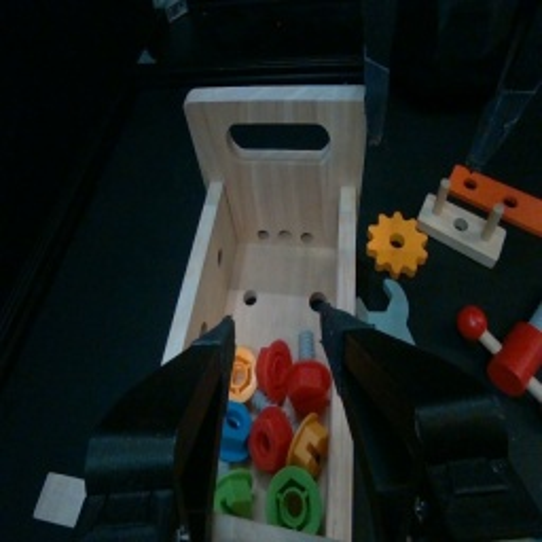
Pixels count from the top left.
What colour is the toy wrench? The toy wrench is grey.
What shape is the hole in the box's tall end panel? It is a long slot with rounded ends.
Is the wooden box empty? No, there are colourful toy pieces inside it.
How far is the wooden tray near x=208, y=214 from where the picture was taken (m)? About 0.257 m.
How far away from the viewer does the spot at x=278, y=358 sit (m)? About 0.238 m.
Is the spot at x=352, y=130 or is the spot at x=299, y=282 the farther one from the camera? The spot at x=299, y=282.
